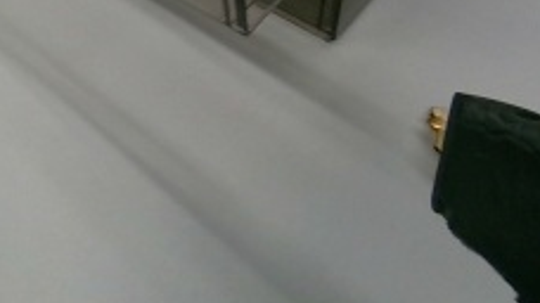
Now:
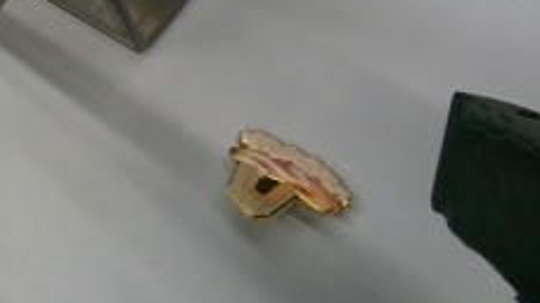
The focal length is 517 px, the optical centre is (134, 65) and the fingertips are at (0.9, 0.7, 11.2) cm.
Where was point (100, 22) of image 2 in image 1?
[298, 14]
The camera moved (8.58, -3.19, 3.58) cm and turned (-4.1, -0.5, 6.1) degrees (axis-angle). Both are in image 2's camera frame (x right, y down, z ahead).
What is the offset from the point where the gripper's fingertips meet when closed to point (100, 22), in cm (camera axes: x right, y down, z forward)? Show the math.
Same point in image 1: (298, 14)
Lens distortion: small
With the camera's turn undone = (298, 14) rotated by (4.1, 0.5, -6.1) degrees = (296, -42)
Parallax in x = 296 - 100 = 196 px
Pixels from centre = 296 - 134 = 162 px
Depth = (focal length * move right - pixels from centre * move ahead) / parallax = (517 * 8.58 - 162 * 3.58) / 196 = (4435.86 - 579.96) / 196 = 3855.9 / 196 = 19.7 cm
Right of the camera = (x - centre x) * depth / focal length = (100 - 134) * 19.7 / 517 = -1.3 cm
Down from the camera = (y - centre y) * depth / focal length = (22 - 65) * 19.7 / 517 = -1.6 cm
From the fingertips = (right, down, depth) - fingertips = (-1.3, -1.6, 19.7) - (0.9, 0.7, 11.2) = (-2.2, -2.3, 8.5) cm
Would closing now pinch that exact spot? no
